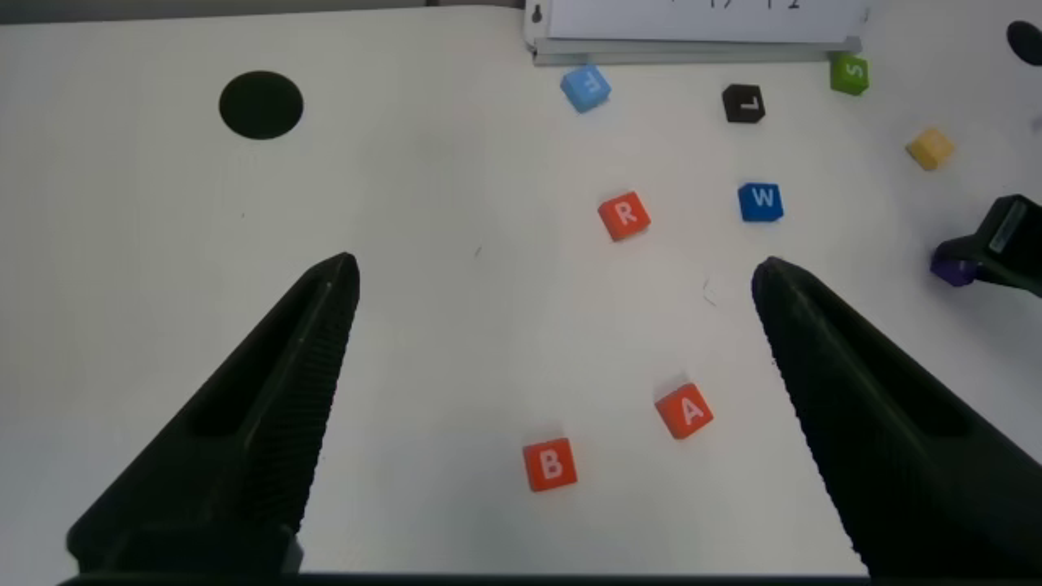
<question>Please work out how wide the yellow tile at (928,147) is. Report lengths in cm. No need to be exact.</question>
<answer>3 cm</answer>
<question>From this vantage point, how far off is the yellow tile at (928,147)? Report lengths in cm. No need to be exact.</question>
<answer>49 cm</answer>
